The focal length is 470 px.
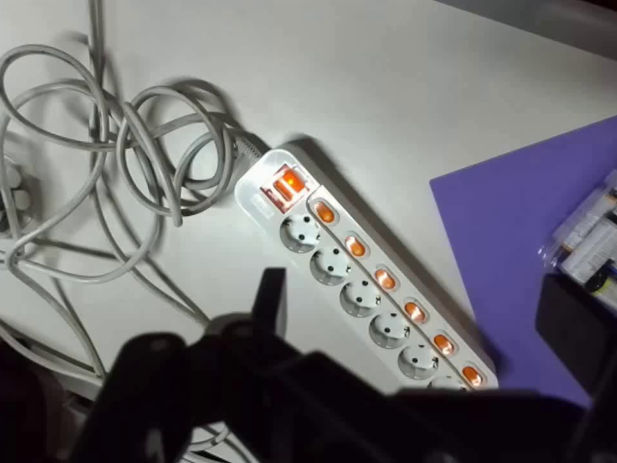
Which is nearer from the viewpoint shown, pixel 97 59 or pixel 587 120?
pixel 587 120

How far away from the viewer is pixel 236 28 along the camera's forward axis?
0.44m

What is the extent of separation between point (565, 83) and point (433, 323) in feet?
0.78

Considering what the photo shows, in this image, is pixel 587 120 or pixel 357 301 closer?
pixel 587 120

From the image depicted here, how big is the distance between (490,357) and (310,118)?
0.30 meters

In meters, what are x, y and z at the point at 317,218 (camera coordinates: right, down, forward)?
(0.008, -0.011, 0.434)

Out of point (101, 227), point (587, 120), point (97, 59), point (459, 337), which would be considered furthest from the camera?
point (101, 227)

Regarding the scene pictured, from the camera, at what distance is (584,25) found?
370 mm

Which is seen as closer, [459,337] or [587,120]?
[587,120]

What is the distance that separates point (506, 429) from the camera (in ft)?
0.28

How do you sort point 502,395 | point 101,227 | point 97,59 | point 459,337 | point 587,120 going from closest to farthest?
point 502,395 < point 587,120 < point 459,337 < point 97,59 < point 101,227

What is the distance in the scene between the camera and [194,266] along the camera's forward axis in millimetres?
526

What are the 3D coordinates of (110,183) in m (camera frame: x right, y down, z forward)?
(-0.213, -0.051, 0.517)

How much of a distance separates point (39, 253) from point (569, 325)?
22.82 inches

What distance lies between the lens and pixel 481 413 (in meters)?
0.09

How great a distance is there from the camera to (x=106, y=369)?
1.968 ft

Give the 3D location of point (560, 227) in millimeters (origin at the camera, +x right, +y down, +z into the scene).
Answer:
(229, -4, 420)

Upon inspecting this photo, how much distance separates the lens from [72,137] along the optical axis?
0.51 m

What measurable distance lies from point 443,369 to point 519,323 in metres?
0.09

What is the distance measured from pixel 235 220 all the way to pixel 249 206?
0.06 metres

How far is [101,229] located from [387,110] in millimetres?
322

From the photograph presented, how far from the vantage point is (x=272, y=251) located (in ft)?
1.64

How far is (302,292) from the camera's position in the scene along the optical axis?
504 millimetres
